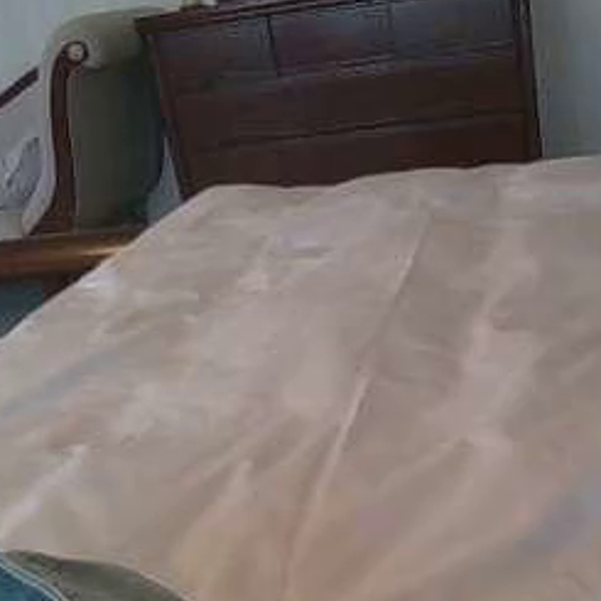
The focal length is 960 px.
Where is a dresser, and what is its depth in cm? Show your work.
Pixel: (332, 82)
Opposite edges: (161, 99), (532, 57)
Apparent span = √((532 - 161)² + (99 - 57)²) = 373 px
Real span ≈ 113.1 cm
Depth = focal length · real span / apparent span = 960 · 113.1 / 373 = 291.1 cm
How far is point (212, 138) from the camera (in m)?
2.977
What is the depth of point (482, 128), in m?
2.875
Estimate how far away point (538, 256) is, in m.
1.052
